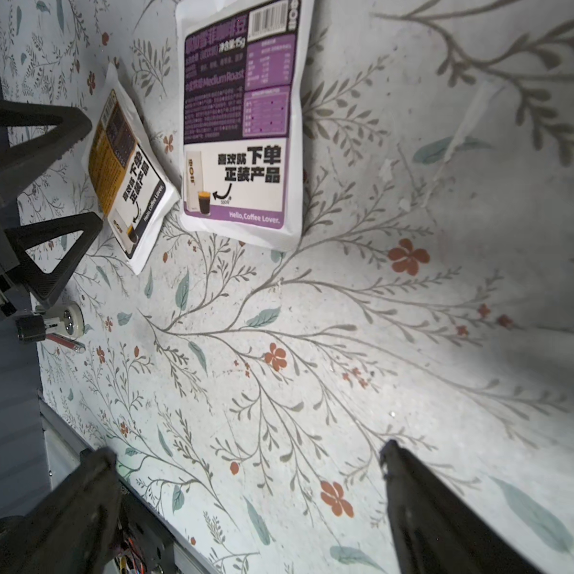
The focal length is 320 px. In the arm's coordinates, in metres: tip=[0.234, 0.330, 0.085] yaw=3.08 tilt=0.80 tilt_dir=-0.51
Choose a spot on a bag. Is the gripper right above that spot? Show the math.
Bag: pixel (241, 42)
Spot straight below the gripper: (366, 380)
Gap right in the image: about -0.065 m
Gap up in the image: about 0.150 m
Image right, in the arm's axes = (cos(yaw), sin(yaw)) = (cos(3.08), sin(3.08)) = (-0.998, 0.062)
Image up, in the arm's axes = (-sin(yaw), cos(yaw)) = (-0.062, -0.998)
Move = gap right * image right + gap up * image up = -0.065 * (-0.998, 0.062) + 0.150 * (-0.062, -0.998) = (0.056, -0.154) m
Goal = tip + move = (0.234, 0.330) + (0.056, -0.154) = (0.290, 0.176) m
Length of the move = sqrt(0.056^2 + (-0.154)^2) = 0.164 m
Lined up (within 0.02 m)? 0.164 >= 0.02, so no
